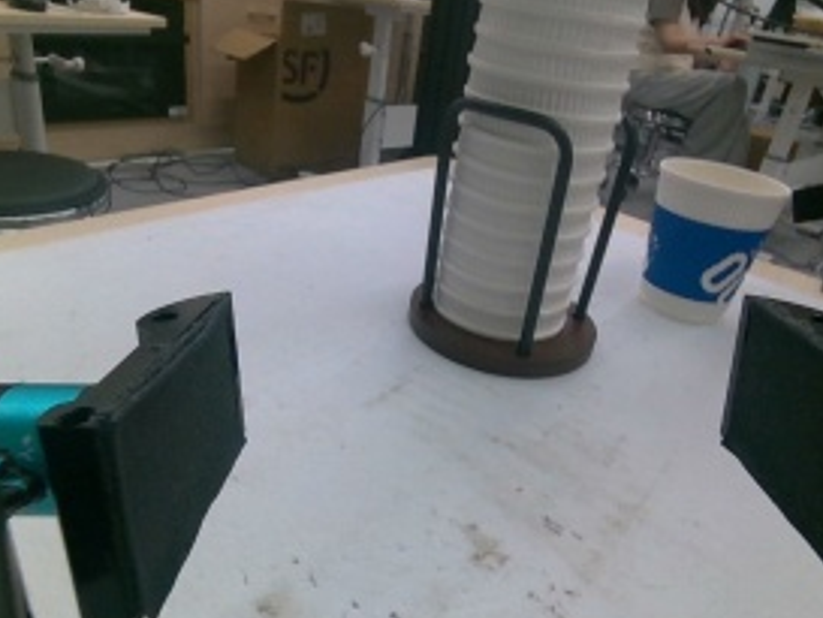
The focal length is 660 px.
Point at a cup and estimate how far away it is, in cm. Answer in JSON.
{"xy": [718, 200], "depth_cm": 38.6}
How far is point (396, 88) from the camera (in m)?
2.561
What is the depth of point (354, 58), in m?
2.654
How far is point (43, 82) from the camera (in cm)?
234.7
